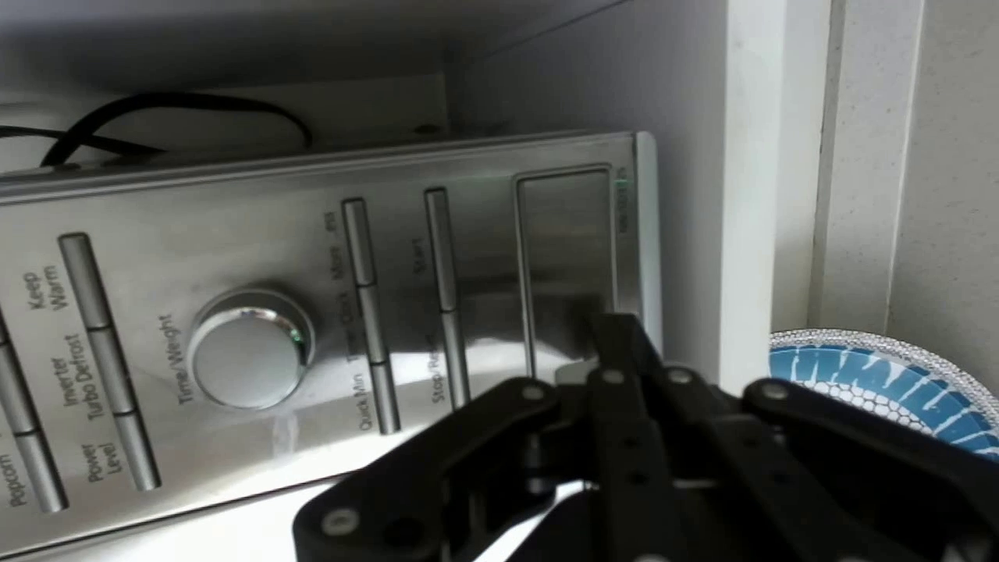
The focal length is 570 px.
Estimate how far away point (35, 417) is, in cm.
13.7
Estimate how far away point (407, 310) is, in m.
0.159
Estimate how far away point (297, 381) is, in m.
0.139
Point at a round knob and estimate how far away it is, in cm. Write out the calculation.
Position in the image: (251, 336)
Edges: (237, 408), (264, 289)
Span in pixels = √((264 - 237)² + (408 - 289)²) = 122 px
Actual span ≈ 2.9 cm
Distance from the camera = focal length · actual span / span in pixels = 570 · 2.9 / 122 = 13.5 cm
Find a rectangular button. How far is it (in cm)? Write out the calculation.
Position in the image: (74, 243)
Edges: (71, 234), (98, 327)
Span in pixels = √((98 - 71)² + (327 - 234)²) = 97 px
Actual span ≈ 2.2 cm
Distance from the camera = focal length · actual span / span in pixels = 570 · 2.2 / 97 = 12.9 cm
